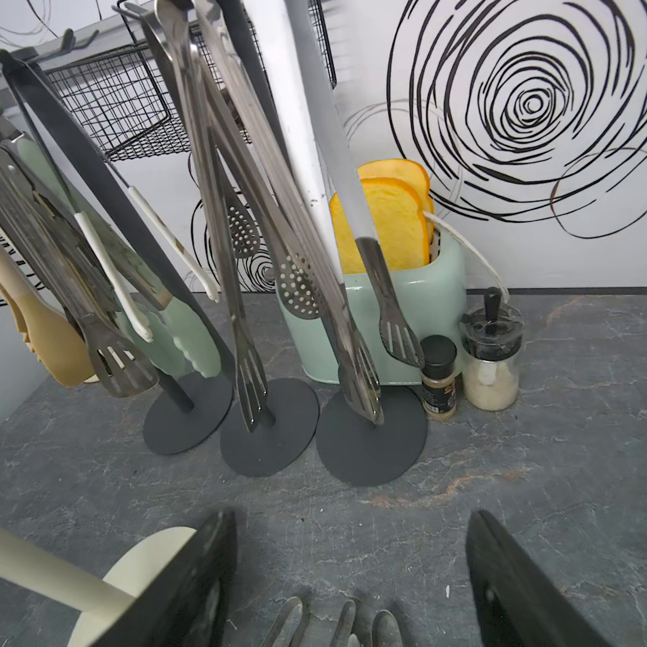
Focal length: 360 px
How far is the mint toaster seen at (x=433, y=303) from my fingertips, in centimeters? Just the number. 30.9
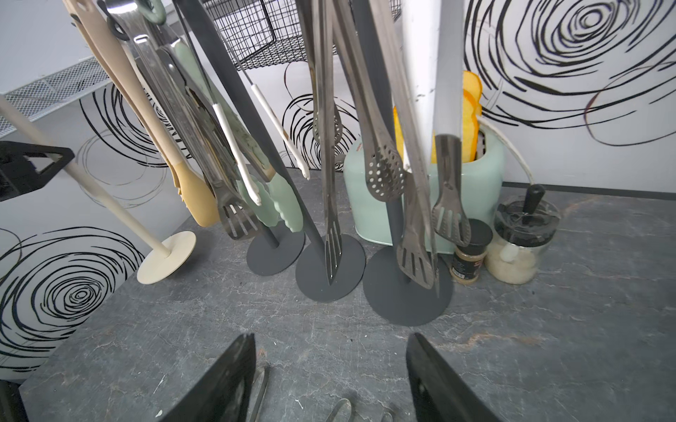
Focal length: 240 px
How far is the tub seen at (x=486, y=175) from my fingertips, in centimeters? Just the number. 28.8
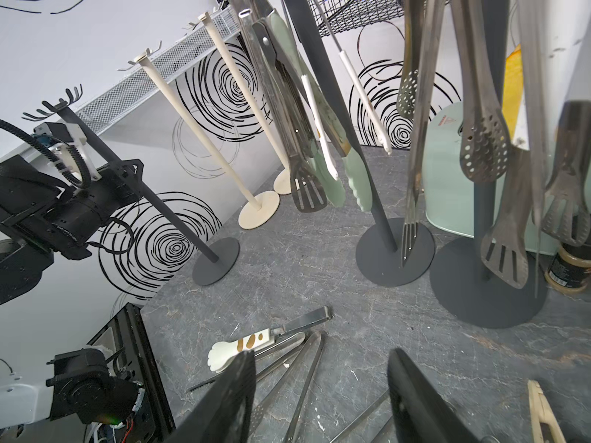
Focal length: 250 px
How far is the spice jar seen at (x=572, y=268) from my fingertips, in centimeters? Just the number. 33.6
